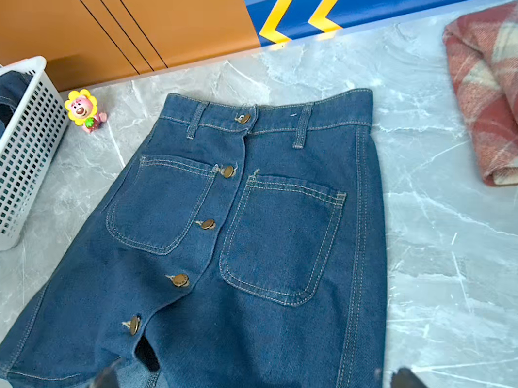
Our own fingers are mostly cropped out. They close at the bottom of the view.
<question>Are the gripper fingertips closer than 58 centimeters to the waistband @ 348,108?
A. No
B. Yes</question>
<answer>B</answer>
